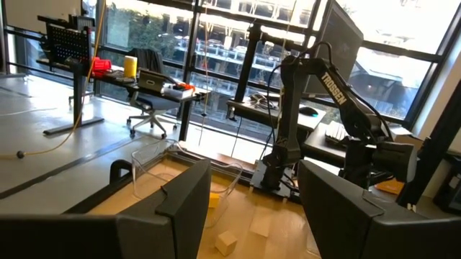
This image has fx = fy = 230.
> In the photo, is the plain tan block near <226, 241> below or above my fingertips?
Below.
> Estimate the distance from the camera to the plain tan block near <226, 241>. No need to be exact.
48 cm.
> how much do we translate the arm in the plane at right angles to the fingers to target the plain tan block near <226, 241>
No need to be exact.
2 cm to the left, then 32 cm down.
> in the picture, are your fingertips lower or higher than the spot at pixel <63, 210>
Higher.
